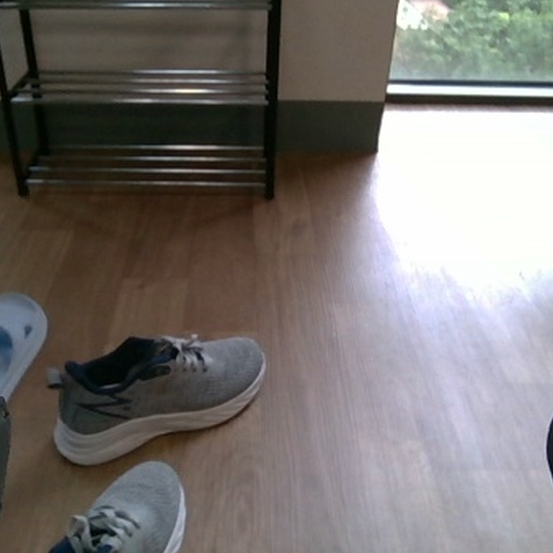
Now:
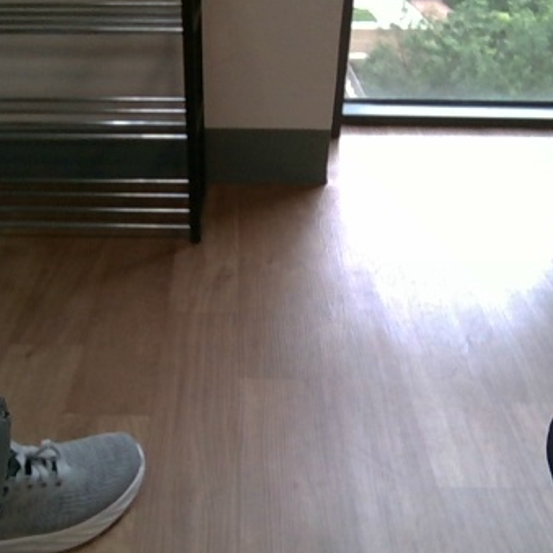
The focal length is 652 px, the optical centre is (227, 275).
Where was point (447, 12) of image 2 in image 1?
[447, 12]
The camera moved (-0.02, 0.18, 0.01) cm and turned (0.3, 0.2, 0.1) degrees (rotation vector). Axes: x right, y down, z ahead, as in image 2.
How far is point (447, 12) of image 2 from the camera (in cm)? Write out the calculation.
Match in image 1: (447, 12)
Lens distortion: small
Without the rotation = (447, 12) rotated by (-0.3, -0.2, -0.1) degrees = (444, 16)
Shift in y = 16 - 12 = 4 px, too small to triangulate
Depth ≈ 148.5 cm
